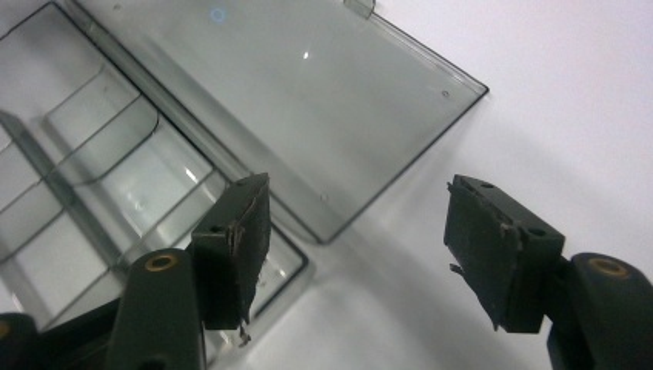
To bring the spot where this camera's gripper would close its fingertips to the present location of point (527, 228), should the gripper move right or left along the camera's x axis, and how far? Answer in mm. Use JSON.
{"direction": "right", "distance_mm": 32}

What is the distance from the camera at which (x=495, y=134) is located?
0.17 m

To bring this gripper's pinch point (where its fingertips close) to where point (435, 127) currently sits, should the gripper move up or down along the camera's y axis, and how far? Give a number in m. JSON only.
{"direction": "up", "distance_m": 0.036}

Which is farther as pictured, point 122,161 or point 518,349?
point 122,161

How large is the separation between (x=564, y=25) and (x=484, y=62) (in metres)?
0.05

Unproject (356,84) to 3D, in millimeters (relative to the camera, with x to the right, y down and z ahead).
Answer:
(17, -55, 184)

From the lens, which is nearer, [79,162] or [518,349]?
[518,349]

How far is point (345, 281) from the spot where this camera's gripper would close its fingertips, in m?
0.06

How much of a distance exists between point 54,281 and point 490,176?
8.61 inches

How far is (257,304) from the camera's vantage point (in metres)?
0.15

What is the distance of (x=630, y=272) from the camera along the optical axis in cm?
6.1

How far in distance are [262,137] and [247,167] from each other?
0.02 metres

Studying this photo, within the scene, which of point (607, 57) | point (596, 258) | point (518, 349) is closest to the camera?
point (596, 258)

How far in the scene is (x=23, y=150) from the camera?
0.618 ft

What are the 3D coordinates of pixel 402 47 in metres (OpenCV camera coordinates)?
(0.044, -0.078, 0.189)

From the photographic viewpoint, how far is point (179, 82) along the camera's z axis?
195 millimetres

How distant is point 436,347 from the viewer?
0.14 metres

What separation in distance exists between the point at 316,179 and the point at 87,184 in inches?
4.85

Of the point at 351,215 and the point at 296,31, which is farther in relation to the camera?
the point at 296,31

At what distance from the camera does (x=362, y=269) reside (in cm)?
15.4

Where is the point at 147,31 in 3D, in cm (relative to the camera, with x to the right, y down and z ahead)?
(-11.3, -9.6, 21.0)

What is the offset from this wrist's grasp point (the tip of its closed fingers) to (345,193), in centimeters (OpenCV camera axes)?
(0.1, -0.2, 5.3)

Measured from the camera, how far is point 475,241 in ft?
0.27

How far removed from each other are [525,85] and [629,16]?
0.239 ft

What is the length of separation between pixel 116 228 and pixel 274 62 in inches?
4.85

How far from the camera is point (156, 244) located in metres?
0.16

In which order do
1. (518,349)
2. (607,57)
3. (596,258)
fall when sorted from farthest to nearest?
(607,57) > (518,349) > (596,258)
